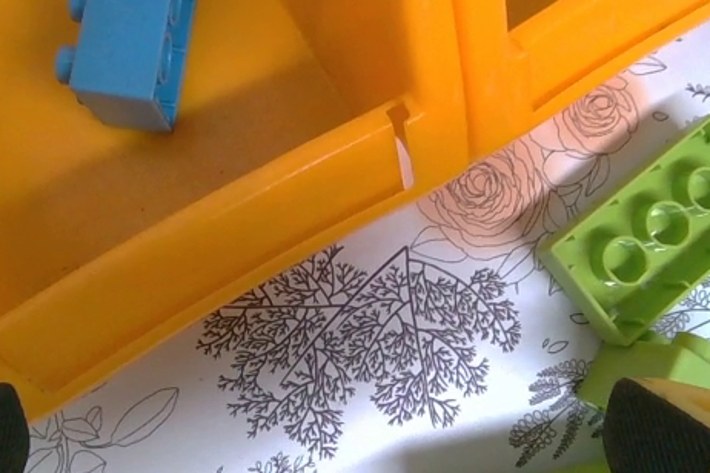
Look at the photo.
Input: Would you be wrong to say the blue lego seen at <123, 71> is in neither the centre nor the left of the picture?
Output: yes
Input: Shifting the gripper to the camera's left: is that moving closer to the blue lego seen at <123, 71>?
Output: yes
